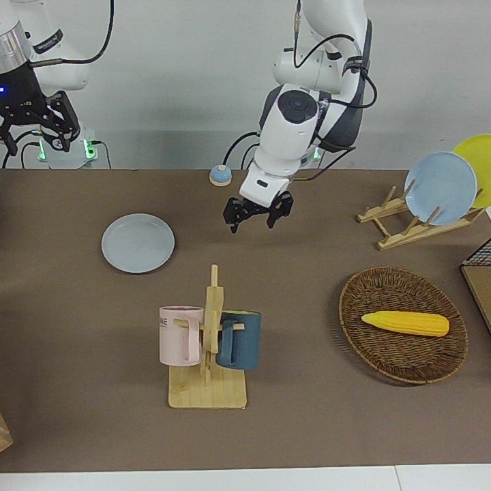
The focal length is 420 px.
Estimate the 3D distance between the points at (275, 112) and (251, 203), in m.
0.227
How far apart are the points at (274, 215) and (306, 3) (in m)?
0.424
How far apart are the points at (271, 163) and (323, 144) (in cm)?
11.6
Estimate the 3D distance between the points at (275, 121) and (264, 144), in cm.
5.2
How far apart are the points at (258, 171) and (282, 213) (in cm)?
18.4
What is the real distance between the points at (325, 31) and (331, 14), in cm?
3.8
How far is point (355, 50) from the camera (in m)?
0.780
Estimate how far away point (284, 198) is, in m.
0.918
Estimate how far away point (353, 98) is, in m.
0.773
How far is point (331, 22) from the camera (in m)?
0.789
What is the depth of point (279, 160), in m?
0.762
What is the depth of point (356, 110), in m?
0.762
